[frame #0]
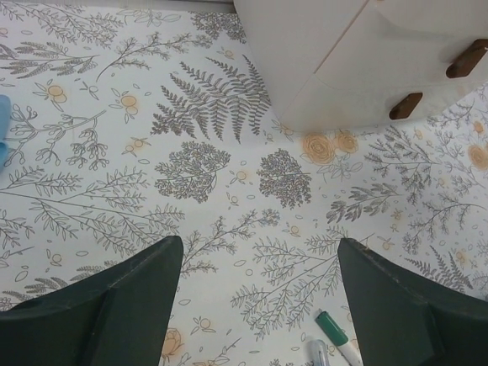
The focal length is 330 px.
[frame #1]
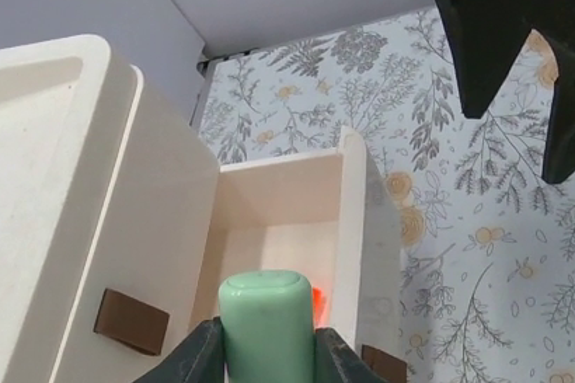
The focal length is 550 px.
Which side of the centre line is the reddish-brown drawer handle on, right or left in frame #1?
Left
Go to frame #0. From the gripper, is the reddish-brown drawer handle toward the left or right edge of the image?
Right
